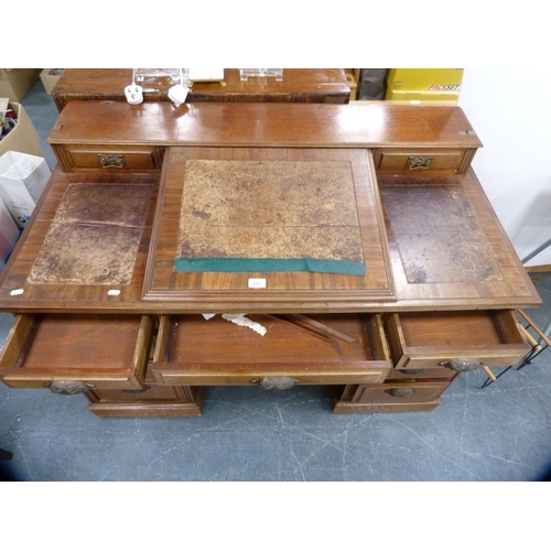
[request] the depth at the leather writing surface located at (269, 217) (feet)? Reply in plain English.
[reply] The camera is 4.5 ft from the leather writing surface located at (269, 217).
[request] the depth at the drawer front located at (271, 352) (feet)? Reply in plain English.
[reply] The camera is 4.8 ft from the drawer front located at (271, 352).
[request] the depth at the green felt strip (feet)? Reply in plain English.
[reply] The camera is 4.3 ft from the green felt strip.
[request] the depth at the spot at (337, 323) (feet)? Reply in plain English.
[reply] The camera is 4.9 ft from the spot at (337, 323).
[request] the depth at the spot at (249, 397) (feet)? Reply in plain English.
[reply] The camera is 6.2 ft from the spot at (249, 397).
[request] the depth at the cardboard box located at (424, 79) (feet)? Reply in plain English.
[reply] The camera is 6.1 ft from the cardboard box located at (424, 79).
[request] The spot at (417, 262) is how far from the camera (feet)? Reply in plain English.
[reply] 4.7 ft.
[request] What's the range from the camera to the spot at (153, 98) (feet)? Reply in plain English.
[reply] 5.1 ft or so.
